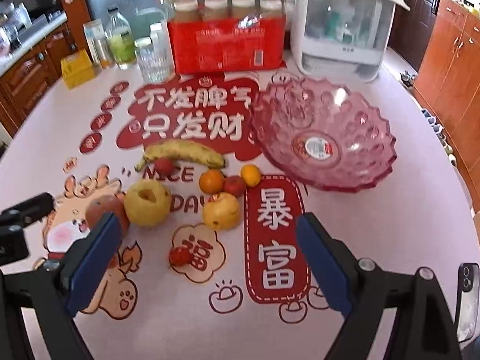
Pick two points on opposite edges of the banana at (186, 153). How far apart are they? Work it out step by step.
Physical span ≈ 13.5 cm
Edges: (143, 155), (219, 153)
Apparent span = √((219 − 143)² + (155 − 153)²) = 76 px
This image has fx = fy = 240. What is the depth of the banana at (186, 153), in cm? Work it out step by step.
Distance = focal length × physical span ÷ apparent span = 240 × 13.5 ÷ 76 = 42.6 cm
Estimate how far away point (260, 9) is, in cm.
49.3
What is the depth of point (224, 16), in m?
0.499
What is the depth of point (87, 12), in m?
0.635
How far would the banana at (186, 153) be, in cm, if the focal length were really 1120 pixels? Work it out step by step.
Distance = focal length × physical span ÷ apparent span = 1120 × 13.5 ÷ 76 = 198.9 cm
